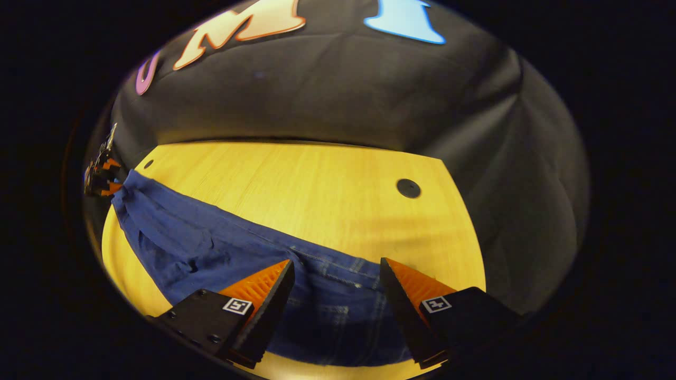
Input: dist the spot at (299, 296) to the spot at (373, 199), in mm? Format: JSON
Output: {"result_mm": 217}
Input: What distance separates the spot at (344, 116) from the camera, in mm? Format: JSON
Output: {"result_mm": 356}
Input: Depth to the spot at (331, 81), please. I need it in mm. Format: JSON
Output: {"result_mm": 279}
